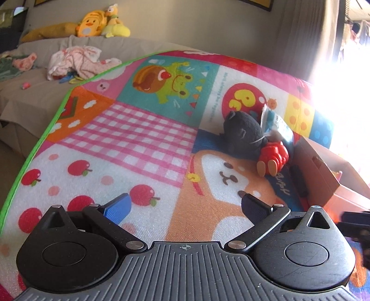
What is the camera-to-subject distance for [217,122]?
1.238ft

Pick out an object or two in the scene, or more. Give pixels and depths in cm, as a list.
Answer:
- colourful play mat (147,129): 30.9 cm
- black plush (245,137): 28.8 cm

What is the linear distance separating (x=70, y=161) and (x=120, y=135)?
10.4 centimetres

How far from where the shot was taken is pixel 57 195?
0.445 feet

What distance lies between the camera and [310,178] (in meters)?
0.253

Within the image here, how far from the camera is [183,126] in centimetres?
35.7

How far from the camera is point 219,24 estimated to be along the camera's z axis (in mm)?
958

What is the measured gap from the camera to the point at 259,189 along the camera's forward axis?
0.238 m

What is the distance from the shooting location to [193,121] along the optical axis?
14.59 inches

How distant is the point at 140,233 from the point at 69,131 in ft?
0.712

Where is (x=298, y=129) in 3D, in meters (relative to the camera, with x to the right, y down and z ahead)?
(0.301, -0.063, 0.388)

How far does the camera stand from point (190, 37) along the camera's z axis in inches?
40.56

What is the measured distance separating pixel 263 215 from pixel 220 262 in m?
0.056

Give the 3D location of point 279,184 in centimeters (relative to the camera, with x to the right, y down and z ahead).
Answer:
(16.1, 5.4, 26.2)

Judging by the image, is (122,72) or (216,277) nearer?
(216,277)

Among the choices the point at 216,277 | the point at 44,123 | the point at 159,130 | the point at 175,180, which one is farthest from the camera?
the point at 44,123

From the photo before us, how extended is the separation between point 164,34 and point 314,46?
0.979m

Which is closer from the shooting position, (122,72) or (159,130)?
(159,130)
